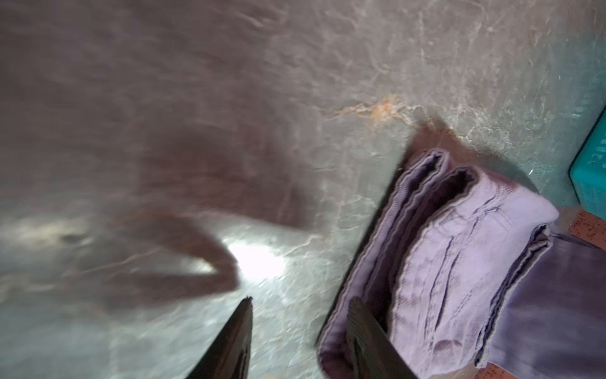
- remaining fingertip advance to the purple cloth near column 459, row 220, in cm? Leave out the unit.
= 4.7
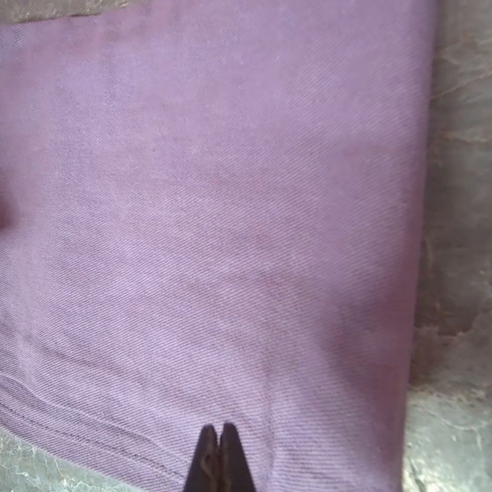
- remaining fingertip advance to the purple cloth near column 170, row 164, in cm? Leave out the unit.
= 9.5
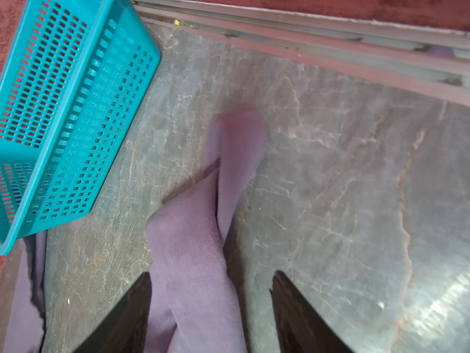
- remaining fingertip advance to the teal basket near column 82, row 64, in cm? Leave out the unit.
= 16.3
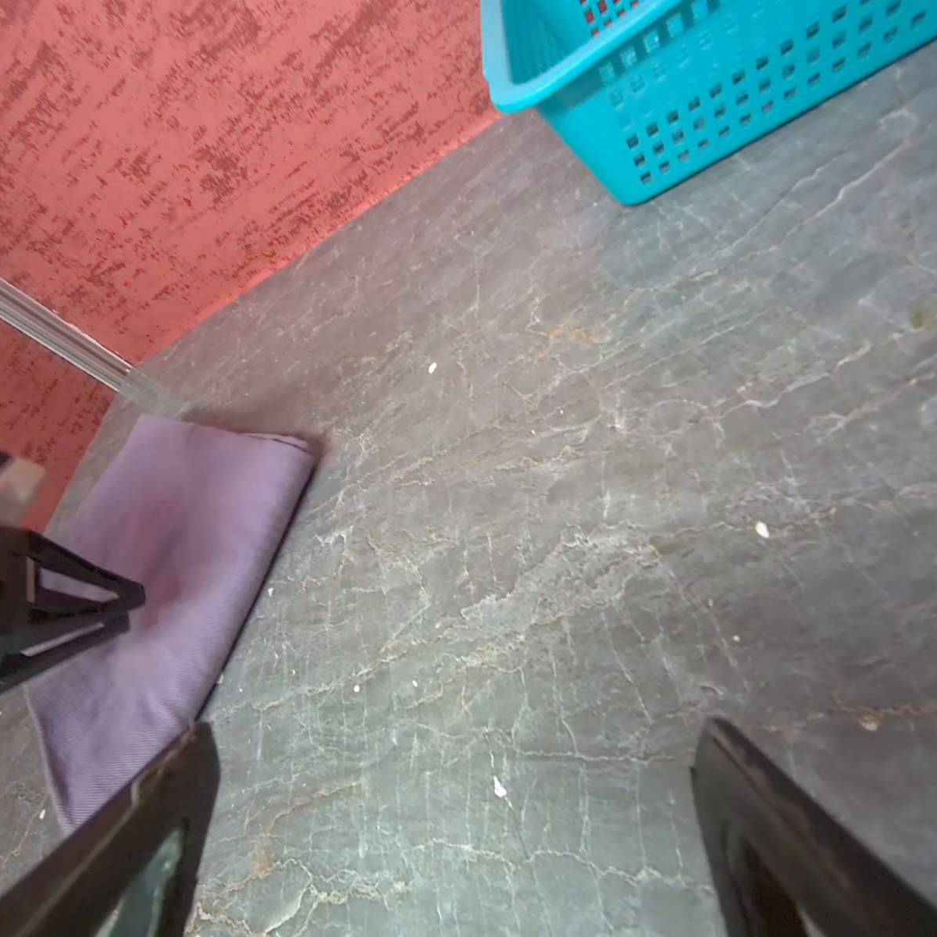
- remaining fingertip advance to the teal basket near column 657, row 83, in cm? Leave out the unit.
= 24.4
